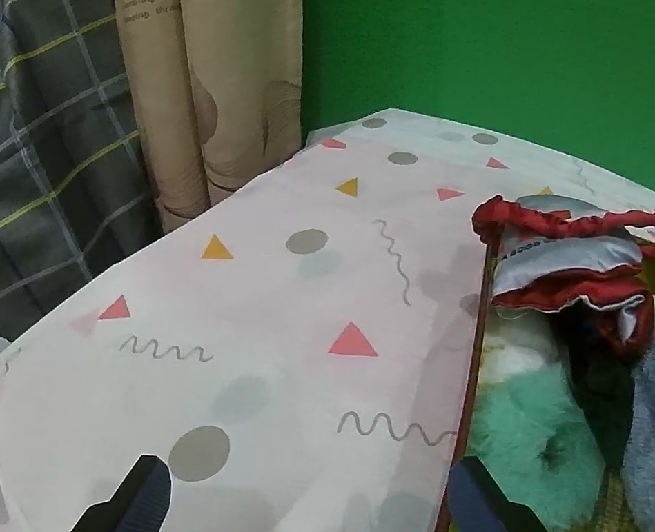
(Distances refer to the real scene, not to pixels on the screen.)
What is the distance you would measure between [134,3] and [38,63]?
0.266m

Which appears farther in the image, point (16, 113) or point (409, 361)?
point (16, 113)

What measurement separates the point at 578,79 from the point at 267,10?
1.203 feet

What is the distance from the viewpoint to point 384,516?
160 mm

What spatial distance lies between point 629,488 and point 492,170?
0.352 meters

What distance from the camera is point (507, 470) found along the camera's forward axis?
0.138 meters

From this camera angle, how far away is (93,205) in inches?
24.75

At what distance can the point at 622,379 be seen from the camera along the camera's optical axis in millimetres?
143

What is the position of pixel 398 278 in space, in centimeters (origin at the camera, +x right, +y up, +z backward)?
(4.7, -0.8, -28.3)

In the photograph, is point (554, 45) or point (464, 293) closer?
point (464, 293)

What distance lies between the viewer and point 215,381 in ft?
0.735

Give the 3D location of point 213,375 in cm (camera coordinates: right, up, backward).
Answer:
(-6.4, -6.1, -22.7)

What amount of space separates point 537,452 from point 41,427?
26.6 cm

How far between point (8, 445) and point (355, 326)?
231 mm

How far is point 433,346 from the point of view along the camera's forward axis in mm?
236

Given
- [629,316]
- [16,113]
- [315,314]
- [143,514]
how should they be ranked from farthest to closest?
[16,113]
[315,314]
[629,316]
[143,514]

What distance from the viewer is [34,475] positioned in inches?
6.88

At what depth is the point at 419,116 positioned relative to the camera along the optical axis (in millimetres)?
544

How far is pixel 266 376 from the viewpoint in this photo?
0.738ft

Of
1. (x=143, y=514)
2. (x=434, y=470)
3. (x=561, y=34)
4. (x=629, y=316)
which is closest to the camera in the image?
(x=143, y=514)

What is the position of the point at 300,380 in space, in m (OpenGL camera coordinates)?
(-0.014, -0.061, -0.222)

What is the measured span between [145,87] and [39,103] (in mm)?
243
